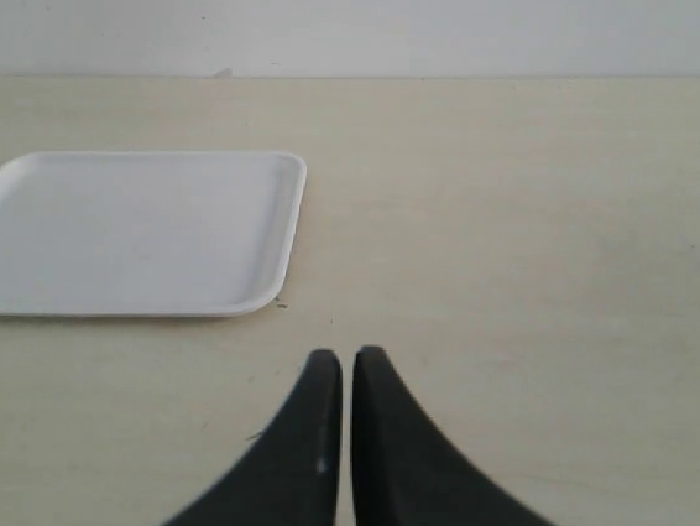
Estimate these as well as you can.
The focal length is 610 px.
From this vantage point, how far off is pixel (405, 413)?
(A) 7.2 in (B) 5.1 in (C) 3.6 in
(C)
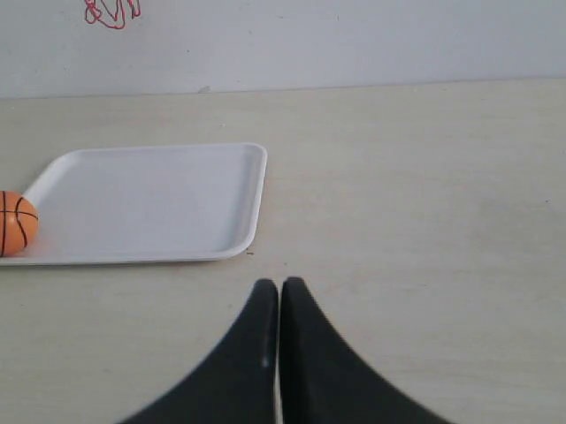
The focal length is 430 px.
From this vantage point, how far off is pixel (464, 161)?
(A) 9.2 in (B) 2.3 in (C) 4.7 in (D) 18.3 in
(D)
